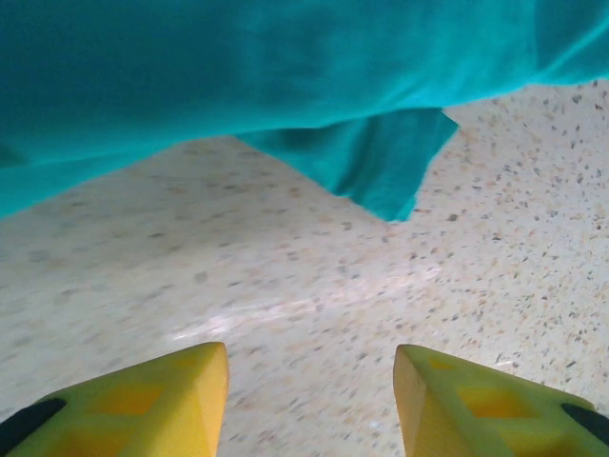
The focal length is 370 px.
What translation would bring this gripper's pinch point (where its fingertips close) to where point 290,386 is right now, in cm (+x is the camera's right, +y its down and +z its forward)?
(-0.7, 3.3, 6.4)

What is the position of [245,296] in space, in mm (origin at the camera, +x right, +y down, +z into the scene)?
(-23, 27, 144)

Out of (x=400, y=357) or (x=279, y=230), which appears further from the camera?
(x=279, y=230)

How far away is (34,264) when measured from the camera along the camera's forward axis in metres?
0.126

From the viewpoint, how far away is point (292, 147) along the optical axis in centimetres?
12.7

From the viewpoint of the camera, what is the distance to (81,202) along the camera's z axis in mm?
124

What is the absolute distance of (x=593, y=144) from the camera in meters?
0.159

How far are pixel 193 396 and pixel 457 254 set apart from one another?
0.126 metres

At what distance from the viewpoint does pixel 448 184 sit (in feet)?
0.491

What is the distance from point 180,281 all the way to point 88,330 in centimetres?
3.8

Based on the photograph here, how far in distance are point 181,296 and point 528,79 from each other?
0.147 m

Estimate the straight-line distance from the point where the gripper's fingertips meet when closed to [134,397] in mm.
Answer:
41

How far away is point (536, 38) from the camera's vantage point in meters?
0.122

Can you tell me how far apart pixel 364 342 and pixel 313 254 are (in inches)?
1.86

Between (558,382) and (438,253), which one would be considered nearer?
(438,253)

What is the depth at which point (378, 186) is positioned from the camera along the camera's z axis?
133mm

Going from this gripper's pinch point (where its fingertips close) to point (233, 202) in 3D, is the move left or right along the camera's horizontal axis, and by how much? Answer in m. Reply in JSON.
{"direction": "left", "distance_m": 0.027}

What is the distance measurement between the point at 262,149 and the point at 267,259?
0.041 meters

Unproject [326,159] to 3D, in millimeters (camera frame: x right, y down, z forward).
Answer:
(8, -24, 129)

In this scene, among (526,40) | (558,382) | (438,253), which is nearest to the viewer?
(526,40)

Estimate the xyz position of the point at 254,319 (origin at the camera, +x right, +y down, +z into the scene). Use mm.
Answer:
(-20, 36, 147)

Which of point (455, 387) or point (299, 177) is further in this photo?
point (299, 177)

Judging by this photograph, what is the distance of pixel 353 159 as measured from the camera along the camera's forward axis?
131 mm

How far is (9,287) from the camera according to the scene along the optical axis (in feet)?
0.412

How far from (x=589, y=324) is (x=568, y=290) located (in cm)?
2.5

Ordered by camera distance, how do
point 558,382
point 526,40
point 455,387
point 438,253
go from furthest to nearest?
point 558,382, point 438,253, point 526,40, point 455,387

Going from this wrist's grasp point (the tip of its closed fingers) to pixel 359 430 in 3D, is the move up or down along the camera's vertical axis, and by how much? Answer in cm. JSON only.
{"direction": "down", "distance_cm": 6.0}
